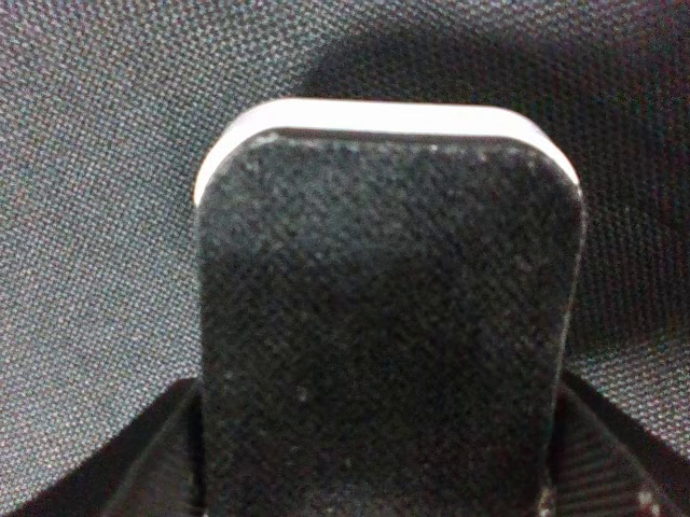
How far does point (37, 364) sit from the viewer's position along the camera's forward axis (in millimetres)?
159

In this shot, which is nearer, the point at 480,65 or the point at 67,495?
the point at 67,495

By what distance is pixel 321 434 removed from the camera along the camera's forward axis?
10.0 centimetres

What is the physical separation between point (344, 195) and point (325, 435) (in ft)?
0.123

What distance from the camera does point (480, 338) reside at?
96mm

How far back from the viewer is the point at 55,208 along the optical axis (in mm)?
147

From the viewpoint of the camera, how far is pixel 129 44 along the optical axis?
0.442 feet

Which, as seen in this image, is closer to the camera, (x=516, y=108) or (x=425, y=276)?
(x=425, y=276)

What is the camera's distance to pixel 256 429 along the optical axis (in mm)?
100

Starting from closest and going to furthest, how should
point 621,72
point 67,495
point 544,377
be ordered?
point 67,495 < point 544,377 < point 621,72

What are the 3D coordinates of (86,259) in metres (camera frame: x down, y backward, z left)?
(0.001, -0.150, 0.058)

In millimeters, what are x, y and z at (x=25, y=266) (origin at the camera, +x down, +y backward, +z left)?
(3, -152, 73)

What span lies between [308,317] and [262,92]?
0.060 meters

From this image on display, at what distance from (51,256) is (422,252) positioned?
0.097 metres

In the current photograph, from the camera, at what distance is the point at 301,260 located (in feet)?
0.306

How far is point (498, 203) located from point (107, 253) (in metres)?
0.095

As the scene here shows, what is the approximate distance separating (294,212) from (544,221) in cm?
3.5

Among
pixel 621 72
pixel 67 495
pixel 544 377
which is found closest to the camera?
pixel 67 495

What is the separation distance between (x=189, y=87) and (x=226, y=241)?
57 mm

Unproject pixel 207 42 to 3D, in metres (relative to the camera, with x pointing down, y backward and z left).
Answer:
(-0.043, -0.134, 0.028)

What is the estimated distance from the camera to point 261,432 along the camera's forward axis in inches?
3.96

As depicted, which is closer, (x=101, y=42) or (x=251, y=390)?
(x=251, y=390)

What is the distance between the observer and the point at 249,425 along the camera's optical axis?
0.329 feet
